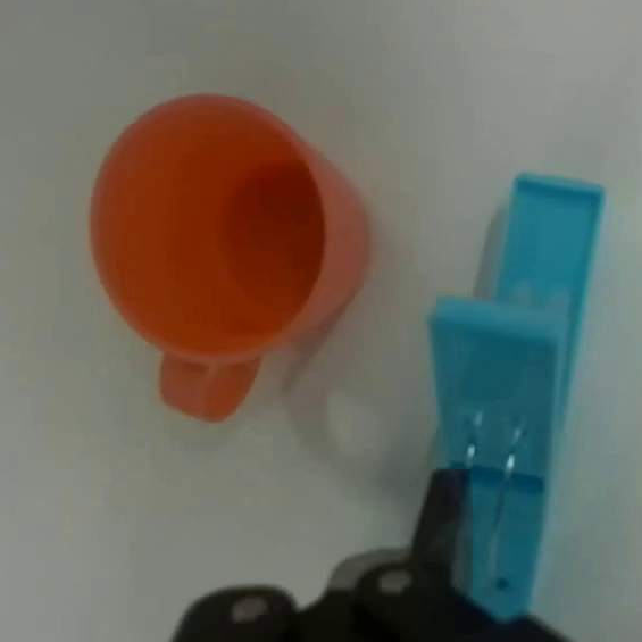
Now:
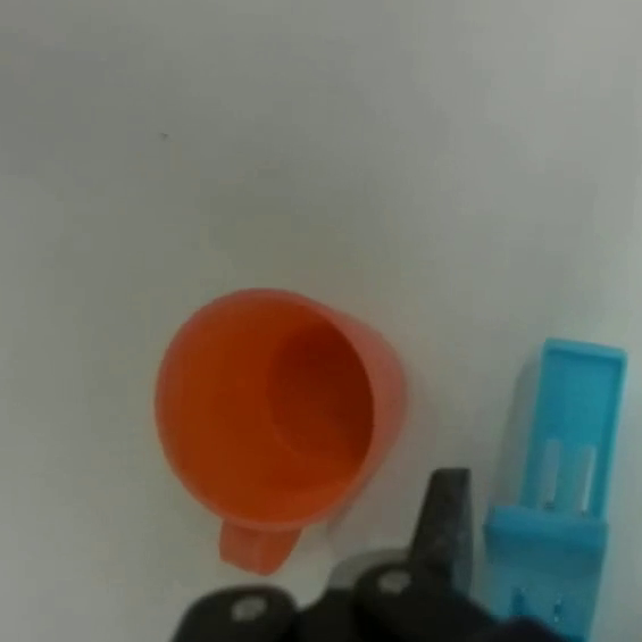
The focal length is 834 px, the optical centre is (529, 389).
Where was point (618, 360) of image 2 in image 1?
[595, 196]
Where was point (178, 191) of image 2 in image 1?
[131, 11]
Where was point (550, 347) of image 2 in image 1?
[523, 180]
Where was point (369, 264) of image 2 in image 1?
[334, 95]
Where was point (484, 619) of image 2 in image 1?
on the gripper
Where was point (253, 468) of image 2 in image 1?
[201, 305]
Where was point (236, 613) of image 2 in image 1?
on the gripper
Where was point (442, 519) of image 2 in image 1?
on the gripper
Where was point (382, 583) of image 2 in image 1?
on the gripper
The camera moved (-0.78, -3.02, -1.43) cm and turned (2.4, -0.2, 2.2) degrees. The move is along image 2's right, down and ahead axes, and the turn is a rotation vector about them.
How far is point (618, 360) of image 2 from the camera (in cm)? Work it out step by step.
Same point in image 1: (595, 196)
Lens distortion: small
Corrected for the turn = (595, 196) rotated by (-2.4, 0.2, -2.2) degrees = (591, 230)
Disparity in y = 230 - 360 = -130 px
Pixels from centre = 230 - 389 = -159 px
Depth = (focal length × move down - pixels from centre × move ahead) / disparity = (834 × (-3.02) - (-159) × (-1.43)) / (-130) = (-2518.68 - 227.37) / (-130) = -2746.05 / (-130) = 21.1 cm
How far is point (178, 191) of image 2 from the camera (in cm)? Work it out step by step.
Same point in image 1: (131, 11)
Lens distortion: small
Corrected for the turn = (131, 11) rotated by (-2.4, 0.2, -2.2) degrees = (128, 68)
Disparity in y = 68 - 191 = -123 px
Pixels from centre = 68 - 389 = -321 px
Depth = (focal length × move down - pixels from centre × move ahead) / disparity = (834 × (-3.02) - (-321) × (-1.43)) / (-123) = (-2518.68 - 459.03) / (-123) = -2977.71 / (-123) = 24.2 cm
